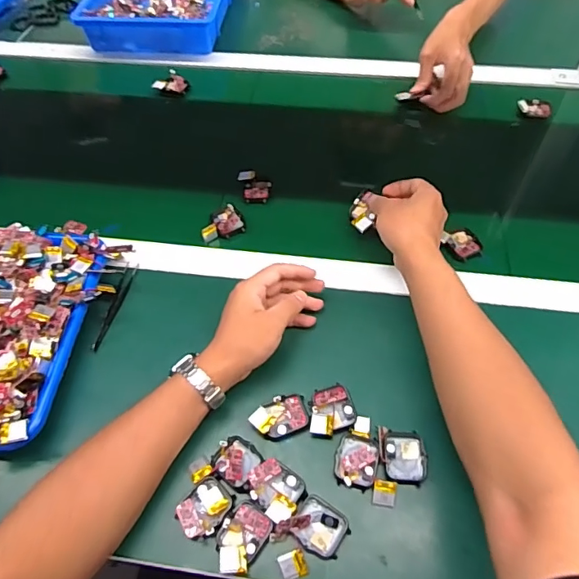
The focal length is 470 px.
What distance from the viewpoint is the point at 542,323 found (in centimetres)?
53.1

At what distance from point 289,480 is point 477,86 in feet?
2.047

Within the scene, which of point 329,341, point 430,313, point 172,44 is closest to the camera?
point 430,313

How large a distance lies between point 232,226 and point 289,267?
0.136 meters

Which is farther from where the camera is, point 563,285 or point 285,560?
point 563,285

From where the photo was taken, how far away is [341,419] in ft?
1.473

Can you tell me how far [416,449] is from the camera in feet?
1.430

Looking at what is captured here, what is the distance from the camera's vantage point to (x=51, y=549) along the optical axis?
1.140 feet

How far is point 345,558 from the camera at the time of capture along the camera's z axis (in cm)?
39.4

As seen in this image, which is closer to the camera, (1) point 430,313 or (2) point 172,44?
(1) point 430,313

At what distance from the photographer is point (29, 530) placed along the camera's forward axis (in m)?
0.351

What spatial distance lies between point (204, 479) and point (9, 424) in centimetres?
18.2

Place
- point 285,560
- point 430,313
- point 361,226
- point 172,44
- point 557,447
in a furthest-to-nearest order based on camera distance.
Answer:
point 172,44 > point 361,226 > point 430,313 > point 285,560 > point 557,447

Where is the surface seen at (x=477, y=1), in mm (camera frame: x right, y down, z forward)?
(297, -456, 745)

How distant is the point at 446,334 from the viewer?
0.409m

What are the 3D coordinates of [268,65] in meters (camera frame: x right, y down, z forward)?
(-0.036, -0.392, 0.822)

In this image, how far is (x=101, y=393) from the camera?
19.57 inches

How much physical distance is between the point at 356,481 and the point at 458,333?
15.9 centimetres

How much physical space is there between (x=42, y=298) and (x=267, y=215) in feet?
0.900

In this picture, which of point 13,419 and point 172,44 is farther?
point 172,44

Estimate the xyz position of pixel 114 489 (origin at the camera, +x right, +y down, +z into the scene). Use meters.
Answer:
(-0.140, 0.160, 0.377)

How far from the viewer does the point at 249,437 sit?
0.446m

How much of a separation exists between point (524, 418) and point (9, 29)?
3.390 ft
